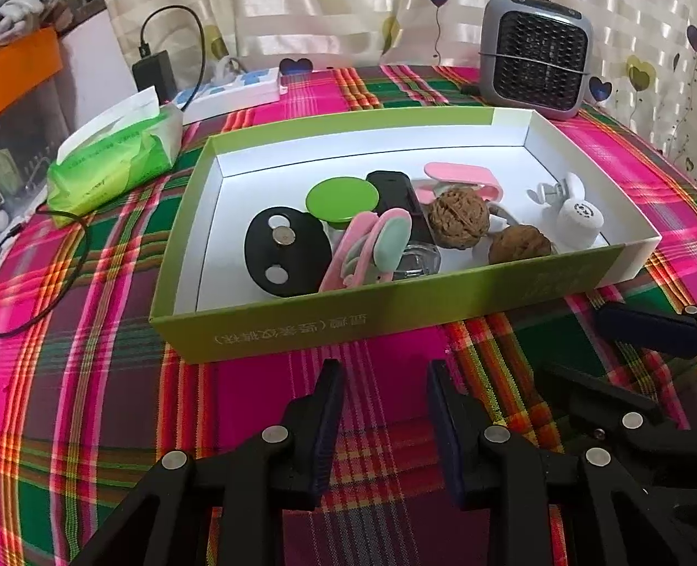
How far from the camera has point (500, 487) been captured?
0.058m

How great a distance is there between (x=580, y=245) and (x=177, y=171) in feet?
0.985

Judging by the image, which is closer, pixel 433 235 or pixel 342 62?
pixel 433 235

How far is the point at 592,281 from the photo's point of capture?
5.41 inches

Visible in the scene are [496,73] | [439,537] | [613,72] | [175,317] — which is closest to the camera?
[439,537]

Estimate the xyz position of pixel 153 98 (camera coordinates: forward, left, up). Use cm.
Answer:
(22.7, 17.4, 15.7)

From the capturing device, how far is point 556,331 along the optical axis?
13.2cm

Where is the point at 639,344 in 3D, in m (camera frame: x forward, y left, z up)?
(0.108, -0.128, -0.028)

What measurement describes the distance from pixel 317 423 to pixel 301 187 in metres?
0.160

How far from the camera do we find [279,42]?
361 mm

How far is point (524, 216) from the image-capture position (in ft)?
0.591

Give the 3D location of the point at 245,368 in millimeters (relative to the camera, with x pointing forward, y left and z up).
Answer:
(134, 43, -35)

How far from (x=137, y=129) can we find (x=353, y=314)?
10.09 inches

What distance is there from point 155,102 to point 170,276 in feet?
0.671

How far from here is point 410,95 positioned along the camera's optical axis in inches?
12.61

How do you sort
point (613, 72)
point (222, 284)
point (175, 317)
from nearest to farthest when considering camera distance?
point (175, 317), point (222, 284), point (613, 72)

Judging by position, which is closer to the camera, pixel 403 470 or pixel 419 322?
pixel 403 470

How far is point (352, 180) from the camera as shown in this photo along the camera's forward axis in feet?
0.523

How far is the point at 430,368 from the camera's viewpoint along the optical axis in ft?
0.364

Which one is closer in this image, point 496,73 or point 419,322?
point 419,322

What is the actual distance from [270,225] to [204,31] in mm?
372

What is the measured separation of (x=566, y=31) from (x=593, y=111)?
6.97 inches

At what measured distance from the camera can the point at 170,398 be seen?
0.126 m
